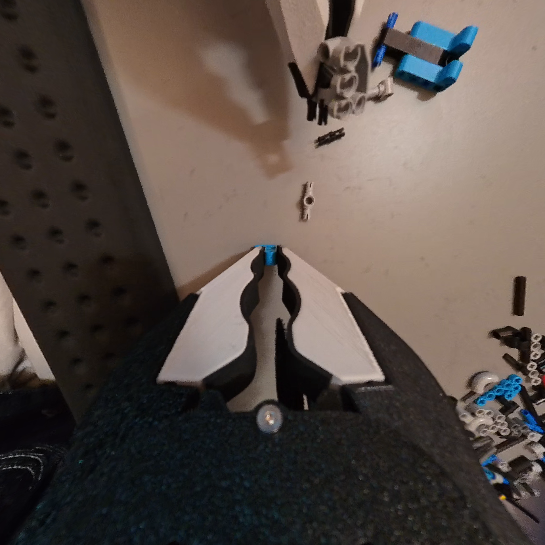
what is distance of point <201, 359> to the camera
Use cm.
6.9
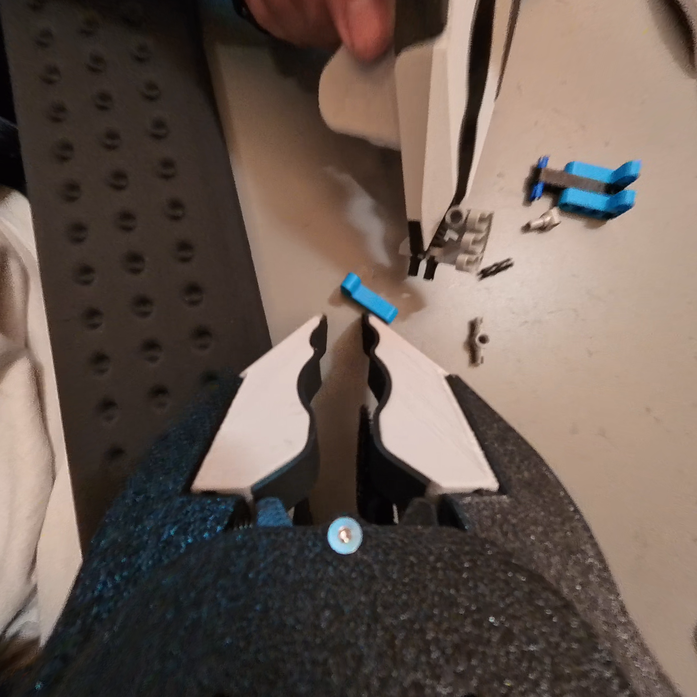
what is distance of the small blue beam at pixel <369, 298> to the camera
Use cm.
15.1
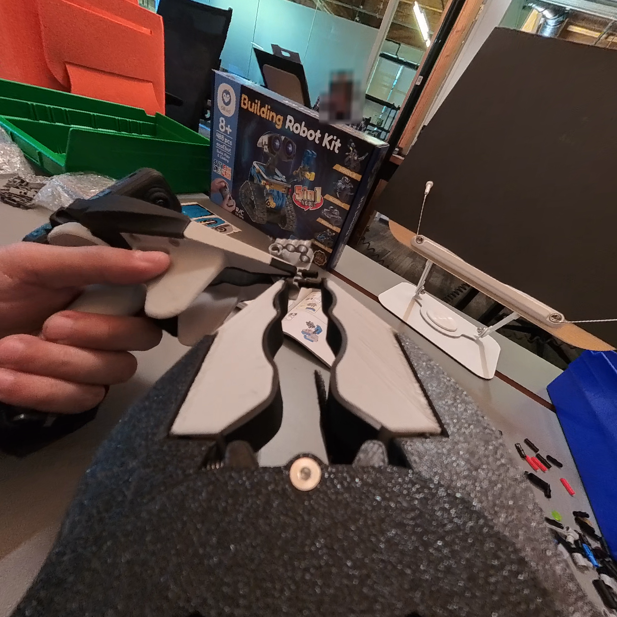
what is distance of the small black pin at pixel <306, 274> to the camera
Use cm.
15.5
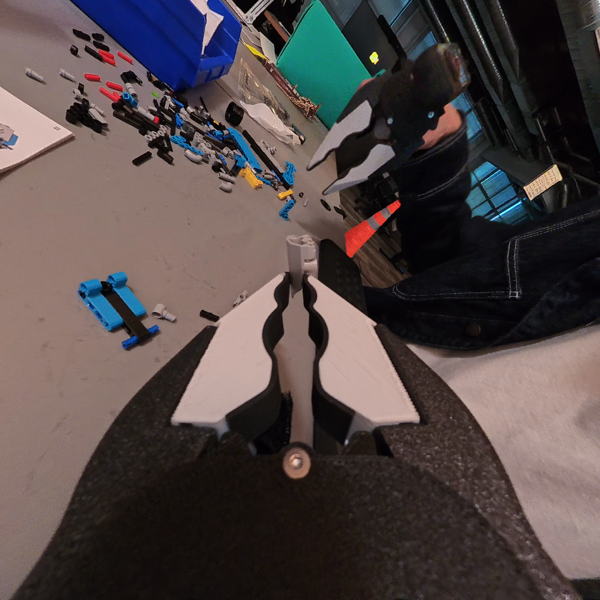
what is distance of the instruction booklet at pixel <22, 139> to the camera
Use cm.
18.1
